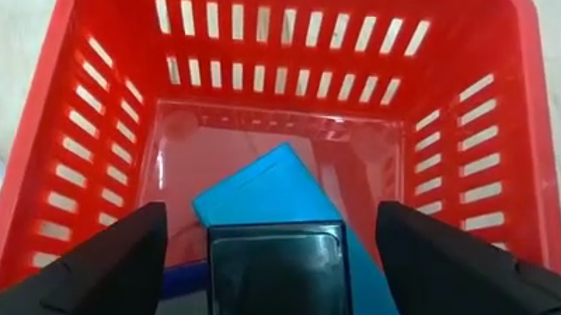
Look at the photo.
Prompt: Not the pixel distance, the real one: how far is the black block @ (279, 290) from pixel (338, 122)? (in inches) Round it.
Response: around 3 in

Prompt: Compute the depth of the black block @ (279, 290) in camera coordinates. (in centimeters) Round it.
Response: around 10 cm

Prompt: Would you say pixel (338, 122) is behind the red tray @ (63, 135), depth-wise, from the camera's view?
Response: yes

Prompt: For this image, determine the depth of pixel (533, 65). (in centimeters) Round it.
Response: around 11 cm

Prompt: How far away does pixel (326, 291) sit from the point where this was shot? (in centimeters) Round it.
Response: around 10 cm

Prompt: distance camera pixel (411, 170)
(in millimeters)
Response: around 151 mm

